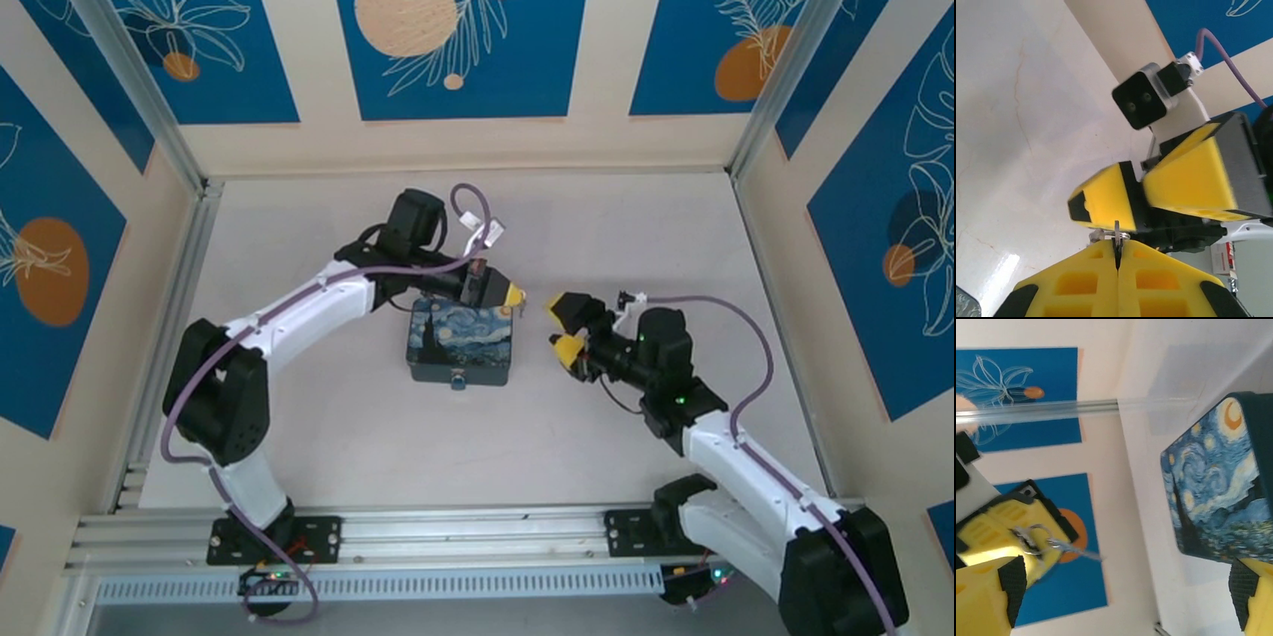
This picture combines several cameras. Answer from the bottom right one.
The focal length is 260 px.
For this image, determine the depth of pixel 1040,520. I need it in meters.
0.147 m
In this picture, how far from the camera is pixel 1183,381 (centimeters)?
40.5 cm
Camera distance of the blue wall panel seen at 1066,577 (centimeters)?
76.4 cm
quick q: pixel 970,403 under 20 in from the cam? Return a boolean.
false
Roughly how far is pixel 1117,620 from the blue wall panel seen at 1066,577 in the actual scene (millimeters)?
192 mm
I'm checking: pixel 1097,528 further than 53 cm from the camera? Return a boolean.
true
